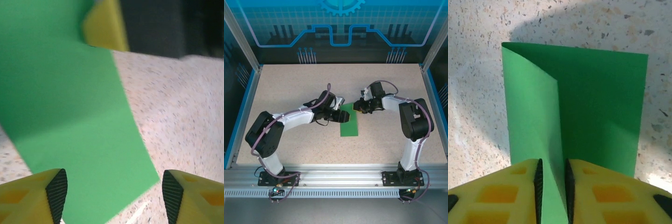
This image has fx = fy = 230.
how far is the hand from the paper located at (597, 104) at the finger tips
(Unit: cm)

4

